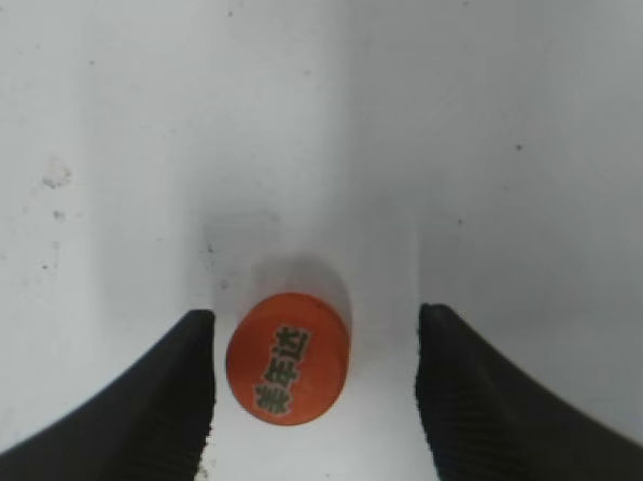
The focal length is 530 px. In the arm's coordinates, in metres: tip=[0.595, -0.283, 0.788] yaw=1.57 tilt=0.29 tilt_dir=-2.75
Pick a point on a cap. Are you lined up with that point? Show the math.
Cap: at (288, 371)
Spot straight below the gripper: (317, 349)
Offset right in the image: about -0.006 m
Offset up in the image: about -0.003 m
Image right, in the arm's axes = (cos(yaw), sin(yaw)) = (cos(1.57), sin(1.57)) = (0.001, 1.000)
Image up, in the arm's axes = (-sin(yaw), cos(yaw)) = (-1.000, 0.001)
Move = offset right * image right + offset up * image up = -0.006 * (0.001, 1.000) + (-0.003) * (-1.000, 0.001) = (0.003, -0.006) m
New position = tip + move = (0.595, -0.283) + (0.003, -0.006) = (0.598, -0.289) m
Length of the move = sqrt(0.003^2 + (-0.006)^2) = 0.007 m
Lined up (within 0.02 m)? 0.007 < 0.02, so yes
